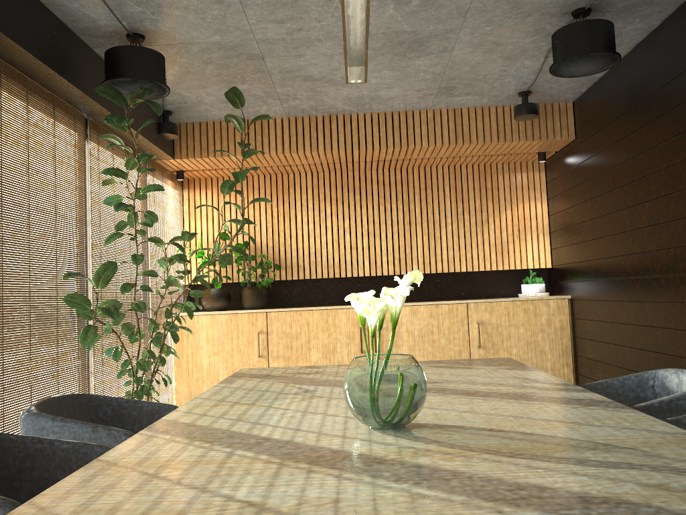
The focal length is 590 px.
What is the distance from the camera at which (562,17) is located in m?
4.68

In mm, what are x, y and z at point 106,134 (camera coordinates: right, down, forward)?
(-2113, -1100, 5315)

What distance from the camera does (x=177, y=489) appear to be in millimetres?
1475

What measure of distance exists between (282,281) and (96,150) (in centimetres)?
333

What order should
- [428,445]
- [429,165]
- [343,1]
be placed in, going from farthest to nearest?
[429,165], [343,1], [428,445]

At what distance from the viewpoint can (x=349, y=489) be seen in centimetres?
142

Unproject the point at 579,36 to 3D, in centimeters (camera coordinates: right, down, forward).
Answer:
(174, -163, 437)

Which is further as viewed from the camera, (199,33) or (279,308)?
(279,308)

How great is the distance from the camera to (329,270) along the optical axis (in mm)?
7918

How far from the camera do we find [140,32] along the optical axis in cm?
460

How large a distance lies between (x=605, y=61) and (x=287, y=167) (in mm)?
4180

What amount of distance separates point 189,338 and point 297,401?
4.95 metres

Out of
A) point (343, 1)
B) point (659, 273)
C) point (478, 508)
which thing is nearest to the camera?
point (478, 508)

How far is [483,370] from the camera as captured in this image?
3.40 metres

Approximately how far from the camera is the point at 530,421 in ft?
6.73

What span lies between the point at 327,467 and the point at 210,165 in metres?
6.21

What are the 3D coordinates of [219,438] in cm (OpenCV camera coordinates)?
(-42, 61, 201)

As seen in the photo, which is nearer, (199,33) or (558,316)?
(199,33)

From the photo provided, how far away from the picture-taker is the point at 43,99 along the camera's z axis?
4.51 metres

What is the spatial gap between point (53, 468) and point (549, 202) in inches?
271

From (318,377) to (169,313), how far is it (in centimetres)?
237

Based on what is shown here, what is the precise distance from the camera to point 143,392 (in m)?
5.31

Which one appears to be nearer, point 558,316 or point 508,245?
point 558,316
